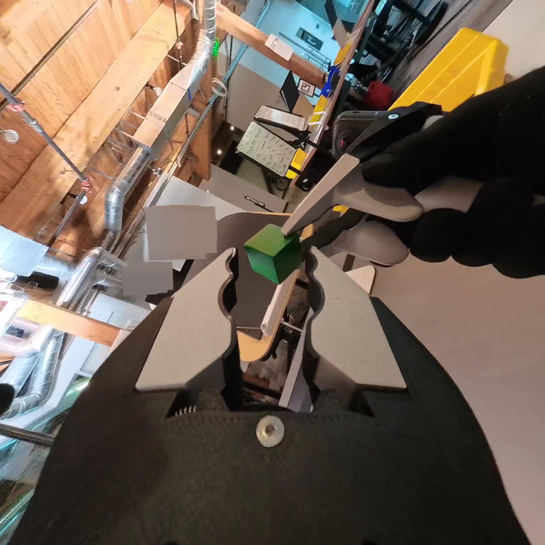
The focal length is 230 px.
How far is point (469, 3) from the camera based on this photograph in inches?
80.48

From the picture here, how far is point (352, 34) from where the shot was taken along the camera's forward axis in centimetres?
293.9

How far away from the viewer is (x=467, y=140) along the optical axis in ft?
0.398

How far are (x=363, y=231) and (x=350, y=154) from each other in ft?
0.178

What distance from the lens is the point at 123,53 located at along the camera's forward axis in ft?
10.074

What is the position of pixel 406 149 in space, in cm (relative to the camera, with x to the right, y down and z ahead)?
(7.5, -6.9, 12.8)

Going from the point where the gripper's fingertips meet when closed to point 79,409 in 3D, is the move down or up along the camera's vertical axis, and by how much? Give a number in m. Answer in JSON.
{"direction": "down", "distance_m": 0.049}

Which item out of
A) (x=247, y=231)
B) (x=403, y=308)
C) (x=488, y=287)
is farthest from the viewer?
(x=247, y=231)

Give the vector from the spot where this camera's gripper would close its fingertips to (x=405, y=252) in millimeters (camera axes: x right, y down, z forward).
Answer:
(90, 2, 3)

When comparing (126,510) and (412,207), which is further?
(412,207)

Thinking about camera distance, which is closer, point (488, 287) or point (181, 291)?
point (181, 291)

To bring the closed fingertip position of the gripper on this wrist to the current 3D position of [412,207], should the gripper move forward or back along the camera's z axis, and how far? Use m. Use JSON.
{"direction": "back", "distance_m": 0.025}

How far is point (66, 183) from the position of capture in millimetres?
2645

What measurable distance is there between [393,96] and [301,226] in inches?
148.93

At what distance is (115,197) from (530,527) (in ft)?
12.479

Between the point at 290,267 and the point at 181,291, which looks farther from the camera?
the point at 290,267

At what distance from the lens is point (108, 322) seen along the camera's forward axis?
3.588 metres

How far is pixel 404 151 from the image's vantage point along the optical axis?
12.8 cm

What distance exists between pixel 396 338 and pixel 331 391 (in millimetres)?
31

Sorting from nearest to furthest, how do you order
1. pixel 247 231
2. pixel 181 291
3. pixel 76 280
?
pixel 181 291, pixel 247 231, pixel 76 280

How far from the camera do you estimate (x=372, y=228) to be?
0.168 meters

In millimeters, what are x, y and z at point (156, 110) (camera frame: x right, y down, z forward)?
(-1653, -2313, 3260)

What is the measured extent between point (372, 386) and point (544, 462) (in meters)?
0.247

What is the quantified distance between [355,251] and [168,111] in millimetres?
4193

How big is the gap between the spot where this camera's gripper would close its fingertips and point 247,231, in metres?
0.448

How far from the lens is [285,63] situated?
3.774 metres

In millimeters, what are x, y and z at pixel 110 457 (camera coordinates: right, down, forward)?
(-33, 37, 46)
